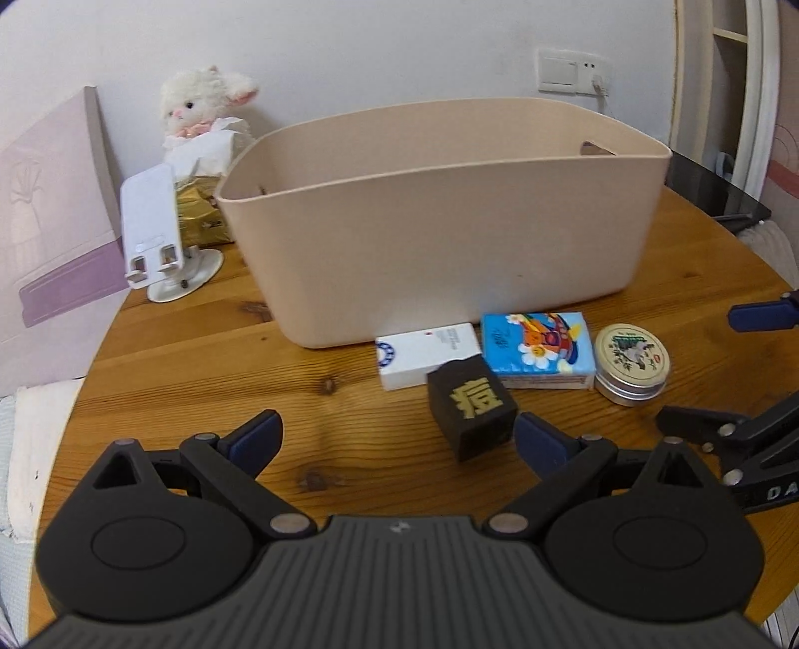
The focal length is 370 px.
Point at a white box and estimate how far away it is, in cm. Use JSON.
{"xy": [425, 357], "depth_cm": 21.7}
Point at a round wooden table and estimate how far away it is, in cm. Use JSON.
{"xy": [200, 370], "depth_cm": 25.2}
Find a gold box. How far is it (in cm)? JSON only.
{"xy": [200, 215], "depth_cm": 37.1}
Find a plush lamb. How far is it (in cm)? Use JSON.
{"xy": [200, 105], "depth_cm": 39.7}
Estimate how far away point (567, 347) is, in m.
0.199
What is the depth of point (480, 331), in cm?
24.0
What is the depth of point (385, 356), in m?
0.221
